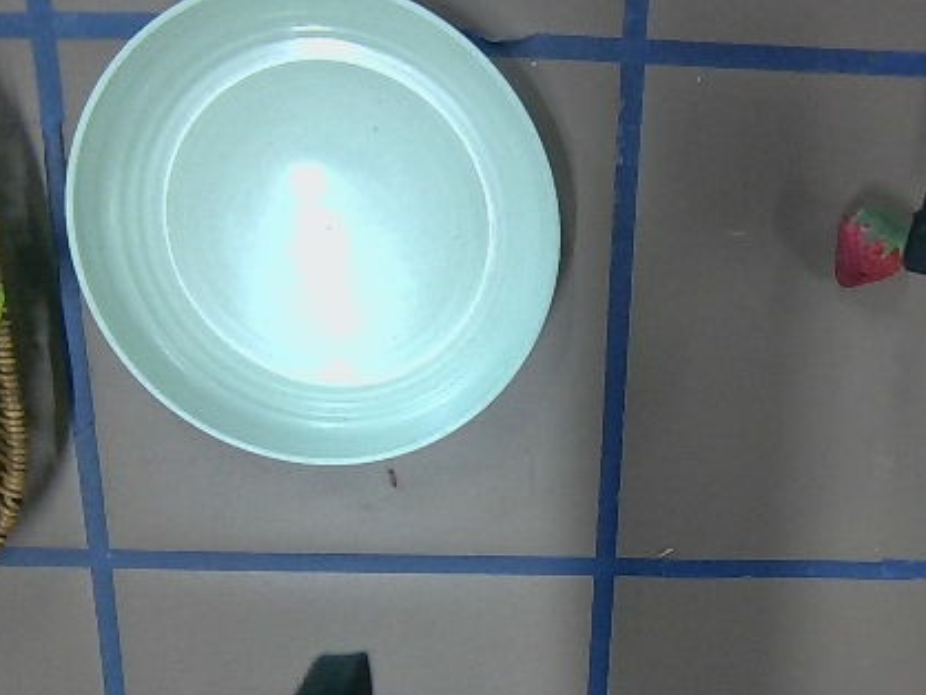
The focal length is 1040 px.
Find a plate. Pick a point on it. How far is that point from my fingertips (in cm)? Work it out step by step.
Where the fingertips would meet: at (683, 673), depth ~ 15.9 cm
Plate: at (313, 193), depth ~ 43.2 cm
Ahead = object depth - fingertip depth = 43.2 - 15.9 = 27.3 cm
Right of the fingertips ~ -13.4 cm
Down from the fingertips ~ -13.4 cm
Total distance = sqrt(ahead**2 + right**2 + down**2) = sqrt(27.3**2 + (-13.4)**2 + (-13.4)**2) = 33.2 cm
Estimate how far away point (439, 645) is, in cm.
50.8
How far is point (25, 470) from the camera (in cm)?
43.1
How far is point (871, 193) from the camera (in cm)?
45.0
